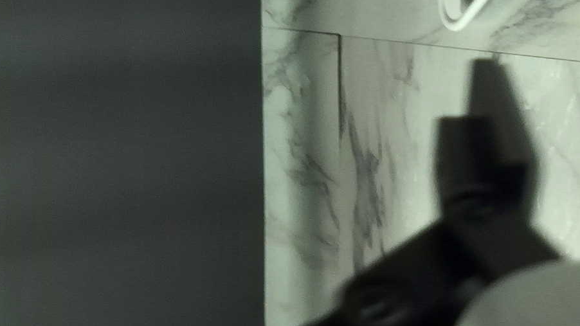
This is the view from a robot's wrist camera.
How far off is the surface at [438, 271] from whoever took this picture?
Roughly 11 cm from the viewpoint.
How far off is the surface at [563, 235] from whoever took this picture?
Roughly 33 cm from the viewpoint.
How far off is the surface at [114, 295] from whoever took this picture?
Roughly 76 cm from the viewpoint.
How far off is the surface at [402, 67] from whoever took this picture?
Roughly 44 cm from the viewpoint.
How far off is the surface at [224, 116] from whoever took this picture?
Roughly 77 cm from the viewpoint.
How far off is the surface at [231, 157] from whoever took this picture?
Roughly 78 cm from the viewpoint.
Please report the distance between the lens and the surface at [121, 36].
About 72 cm from the camera.
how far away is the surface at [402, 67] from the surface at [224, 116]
That's roughly 36 cm.
